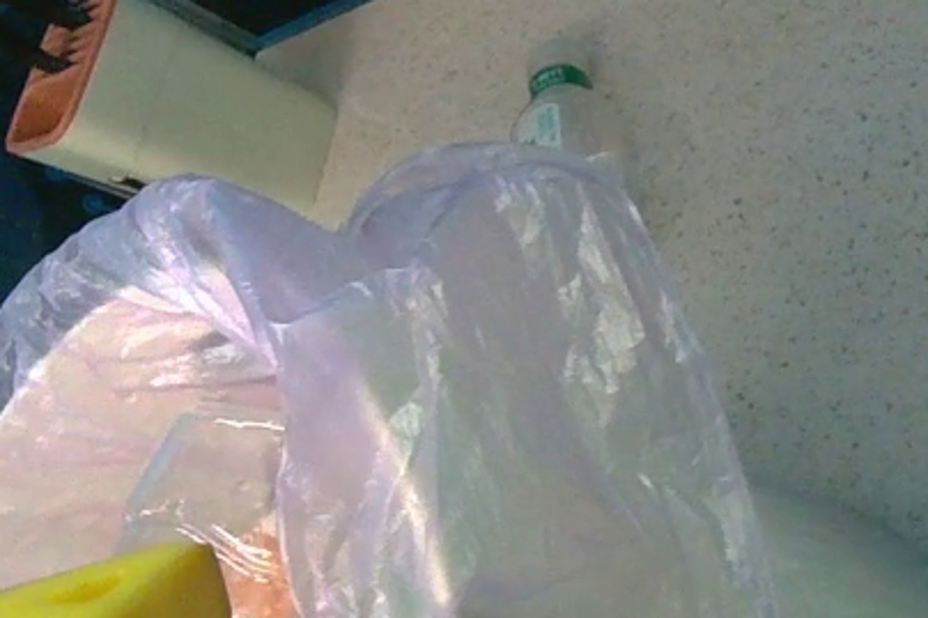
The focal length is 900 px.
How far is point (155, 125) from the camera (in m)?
0.662
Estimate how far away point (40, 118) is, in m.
0.666
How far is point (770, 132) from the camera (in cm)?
48.5
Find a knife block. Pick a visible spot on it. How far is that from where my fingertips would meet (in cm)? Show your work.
Where the fingertips would meet: pixel (609, 589), depth ≈ 9.3 cm
Knife block: pixel (157, 102), depth ≈ 66.3 cm
Forward = object depth - fingertip depth = 66.3 - 9.3 = 57.0 cm
Right of the fingertips ≈ -32.7 cm
Down from the fingertips ≈ -14.8 cm
Straight-line distance = √(forward² + right² + down²) = √(57.0² + (-32.7)² + (-14.8)²) = 67.4 cm
